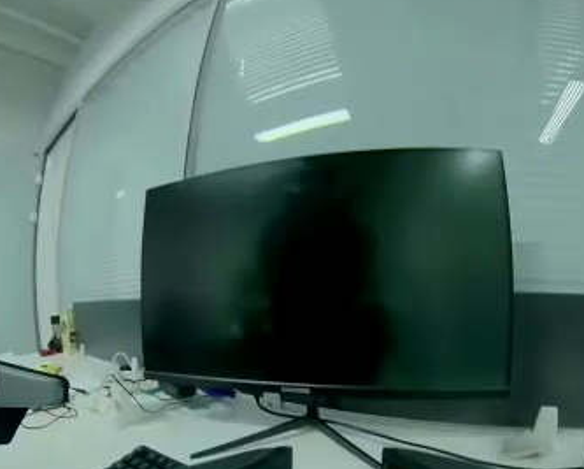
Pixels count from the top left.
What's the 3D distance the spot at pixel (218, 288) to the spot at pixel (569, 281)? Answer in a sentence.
That's roughly 59.5 cm.
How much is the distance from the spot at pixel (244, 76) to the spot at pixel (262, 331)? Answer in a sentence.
They're about 74.2 cm apart.
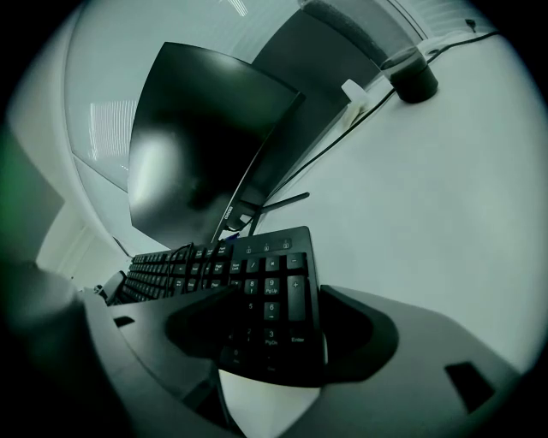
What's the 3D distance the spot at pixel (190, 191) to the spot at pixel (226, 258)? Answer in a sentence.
That's roughly 27.2 cm.
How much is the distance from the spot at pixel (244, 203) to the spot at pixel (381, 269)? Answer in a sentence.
They're about 37.4 cm apart.
